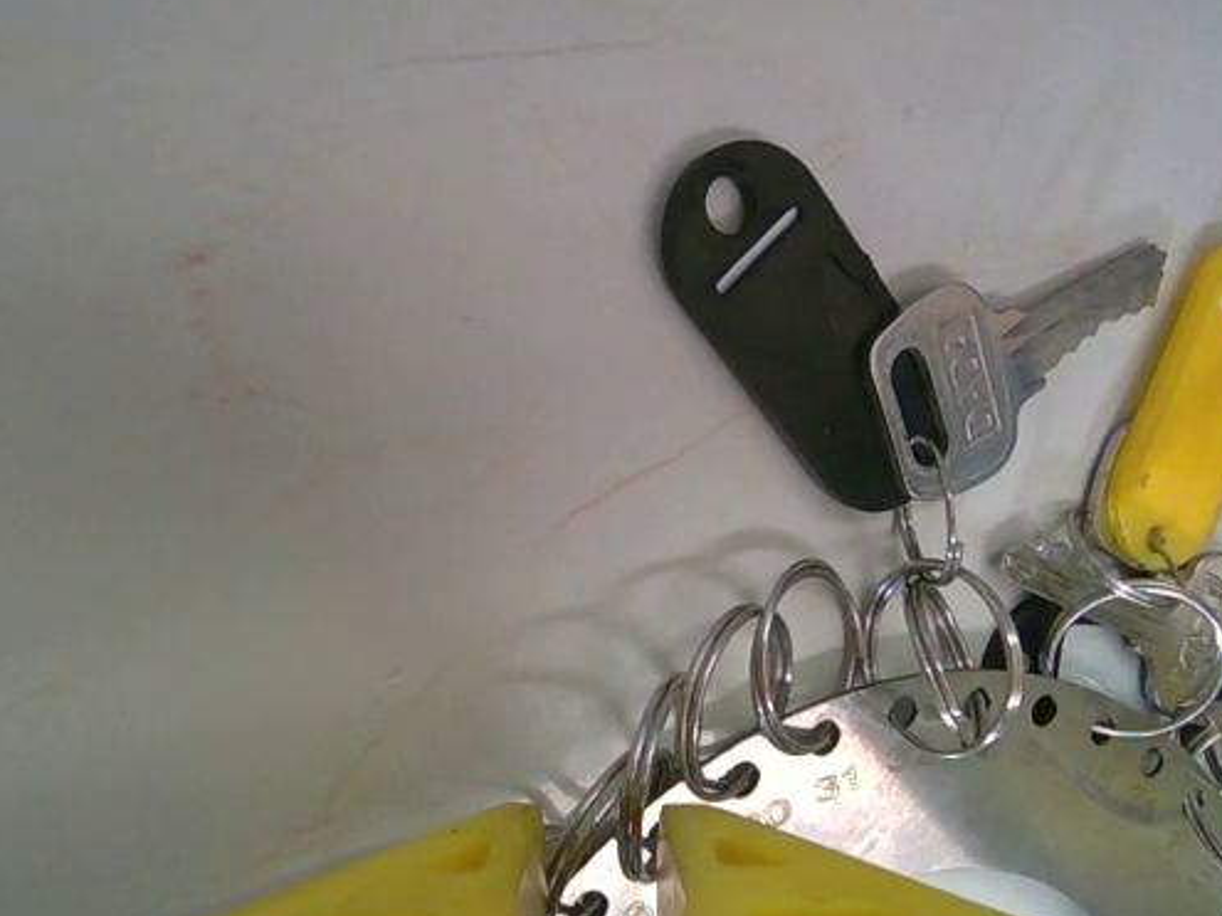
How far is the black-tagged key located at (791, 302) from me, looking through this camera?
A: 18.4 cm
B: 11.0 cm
B
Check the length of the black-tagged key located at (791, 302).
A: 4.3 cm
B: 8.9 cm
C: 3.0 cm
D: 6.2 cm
A
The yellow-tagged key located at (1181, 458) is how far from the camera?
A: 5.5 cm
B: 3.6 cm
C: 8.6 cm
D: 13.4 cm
D
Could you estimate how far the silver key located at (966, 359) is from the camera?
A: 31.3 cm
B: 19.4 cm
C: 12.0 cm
C
